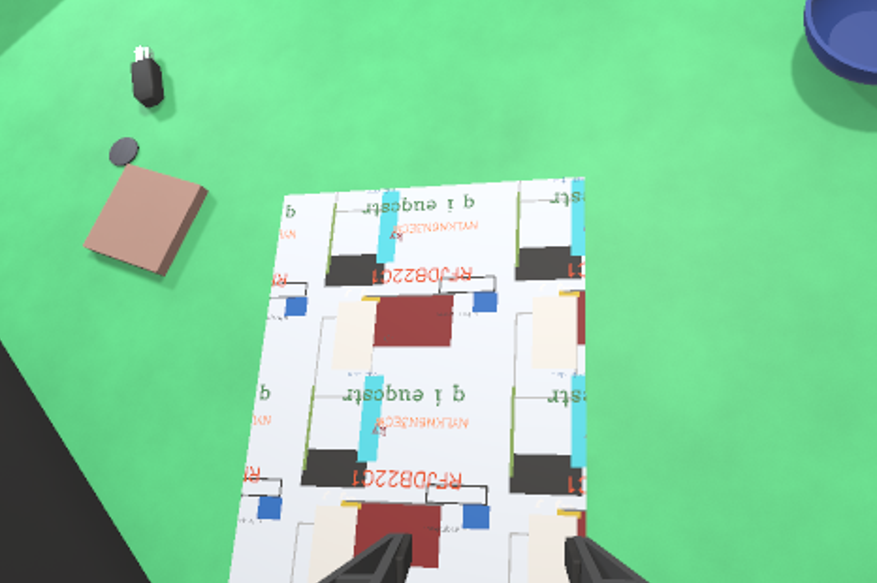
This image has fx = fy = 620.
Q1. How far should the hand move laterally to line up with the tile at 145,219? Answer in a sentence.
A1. The left/right displacement of the tile at 145,219 relative to the tool tip is 248 millimetres left.

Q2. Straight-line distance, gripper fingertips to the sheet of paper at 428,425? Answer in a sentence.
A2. The separation between the fingertips and the sheet of paper measures 227 millimetres.

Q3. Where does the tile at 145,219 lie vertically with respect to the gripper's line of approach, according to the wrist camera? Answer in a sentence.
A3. Measured in the wrist cam image, the tile at 145,219's vertical distance from the end effector's aim line is 120 millimetres up.

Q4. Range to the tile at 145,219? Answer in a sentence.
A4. Judging by eye, the tile at 145,219 is 444 millimetres from the camera.

